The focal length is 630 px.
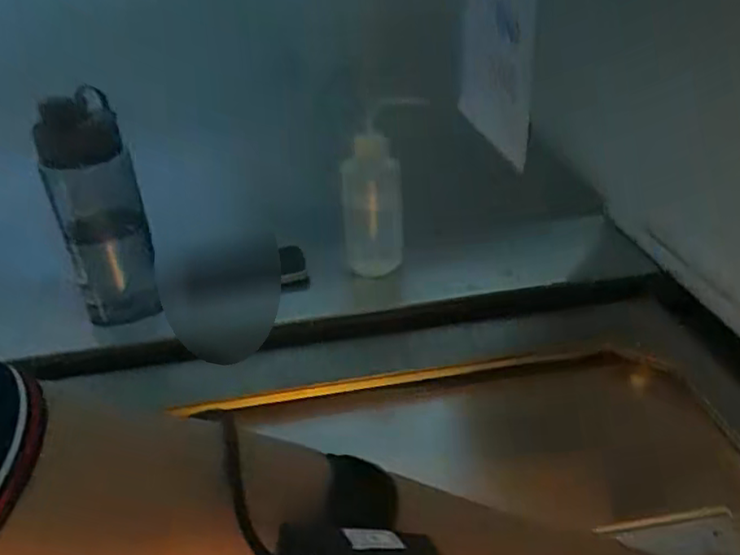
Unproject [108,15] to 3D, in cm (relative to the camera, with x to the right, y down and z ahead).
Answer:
(-32.1, -32.3, 78.9)

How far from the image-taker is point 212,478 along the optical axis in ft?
0.920

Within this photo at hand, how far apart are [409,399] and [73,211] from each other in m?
0.402

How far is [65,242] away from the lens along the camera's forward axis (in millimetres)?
681

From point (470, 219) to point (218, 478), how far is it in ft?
2.392

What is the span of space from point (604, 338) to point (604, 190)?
238mm

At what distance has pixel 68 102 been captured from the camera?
63.3 centimetres

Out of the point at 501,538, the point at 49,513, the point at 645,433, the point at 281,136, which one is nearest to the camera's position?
the point at 49,513

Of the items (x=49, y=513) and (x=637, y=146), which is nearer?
(x=49, y=513)

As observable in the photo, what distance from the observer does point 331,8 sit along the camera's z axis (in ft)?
1.560

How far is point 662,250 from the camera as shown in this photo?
0.942 m

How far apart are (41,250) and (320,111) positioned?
0.334 meters

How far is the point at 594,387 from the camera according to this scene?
0.694m

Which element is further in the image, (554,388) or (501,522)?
(554,388)

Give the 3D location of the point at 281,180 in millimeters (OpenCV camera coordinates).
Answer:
(-116, -128, 835)

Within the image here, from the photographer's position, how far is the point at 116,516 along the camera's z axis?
271mm

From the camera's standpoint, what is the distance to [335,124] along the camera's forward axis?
0.699 meters

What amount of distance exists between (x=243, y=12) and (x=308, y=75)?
8.2cm

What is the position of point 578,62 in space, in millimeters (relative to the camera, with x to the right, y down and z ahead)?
(181, -187, 546)

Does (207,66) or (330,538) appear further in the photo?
(207,66)

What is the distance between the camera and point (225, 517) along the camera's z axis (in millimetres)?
277

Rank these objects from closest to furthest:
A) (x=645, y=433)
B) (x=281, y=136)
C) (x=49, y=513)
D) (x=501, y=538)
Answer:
(x=49, y=513)
(x=501, y=538)
(x=645, y=433)
(x=281, y=136)

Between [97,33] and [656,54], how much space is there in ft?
2.160
